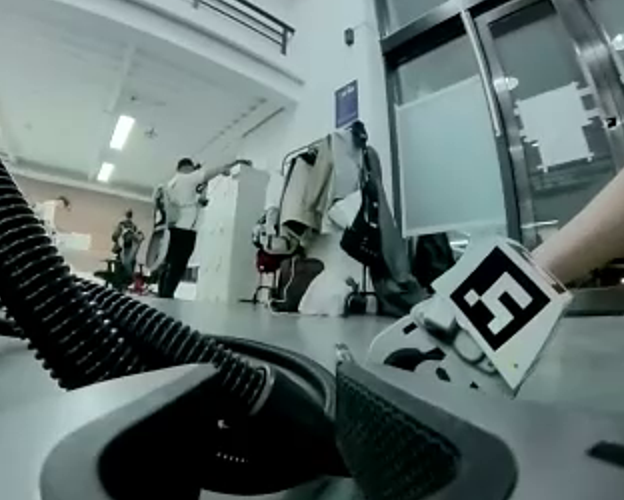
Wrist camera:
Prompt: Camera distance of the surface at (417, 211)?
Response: 2.54 m

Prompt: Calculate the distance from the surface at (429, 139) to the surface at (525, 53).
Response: 1.09 m

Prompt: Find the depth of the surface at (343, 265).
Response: 2.16 m

